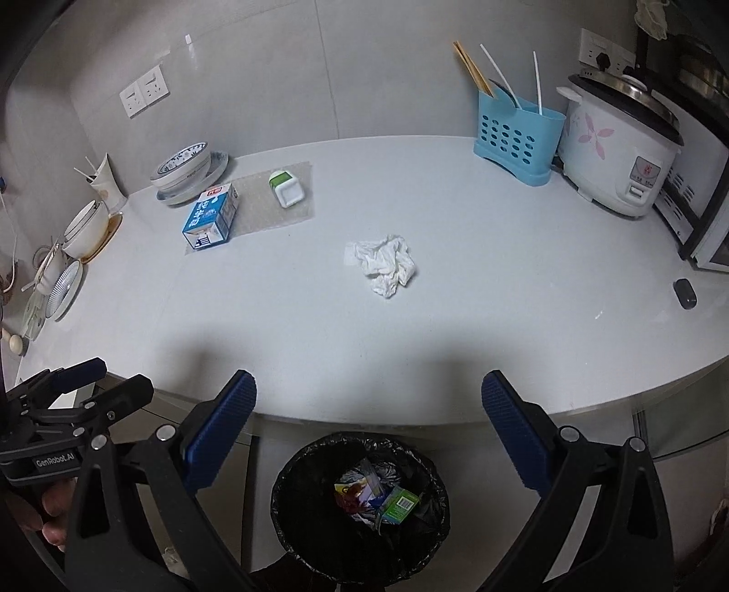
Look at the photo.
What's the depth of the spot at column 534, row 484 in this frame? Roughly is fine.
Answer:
0.06 m or so.
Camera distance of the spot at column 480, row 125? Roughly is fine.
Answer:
Roughly 0.42 m from the viewpoint.
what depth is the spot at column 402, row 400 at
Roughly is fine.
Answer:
That's 0.24 m.
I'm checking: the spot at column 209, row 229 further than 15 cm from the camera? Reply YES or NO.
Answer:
YES
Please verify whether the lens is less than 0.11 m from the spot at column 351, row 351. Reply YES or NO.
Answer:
NO
